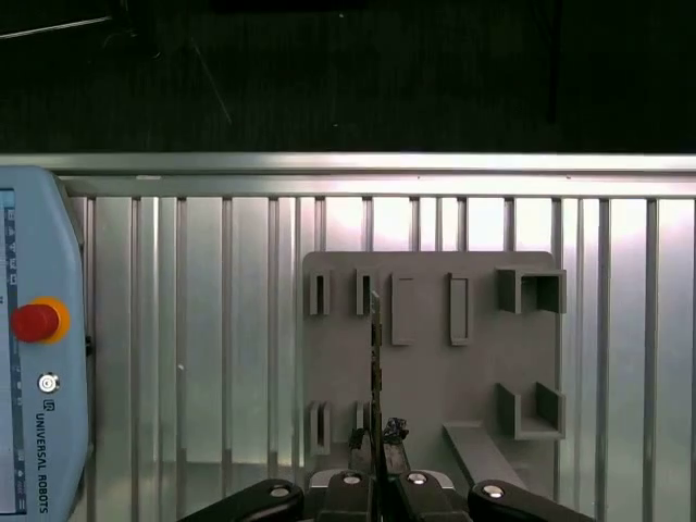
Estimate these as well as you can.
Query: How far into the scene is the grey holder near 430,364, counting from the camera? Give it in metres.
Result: 0.353 m
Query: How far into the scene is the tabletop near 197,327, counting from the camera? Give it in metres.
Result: 0.364 m
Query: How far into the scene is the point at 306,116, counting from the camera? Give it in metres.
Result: 1.125 m
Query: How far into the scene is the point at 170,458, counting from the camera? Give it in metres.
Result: 0.367 m
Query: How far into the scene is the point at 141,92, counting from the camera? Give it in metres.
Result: 1.135 m
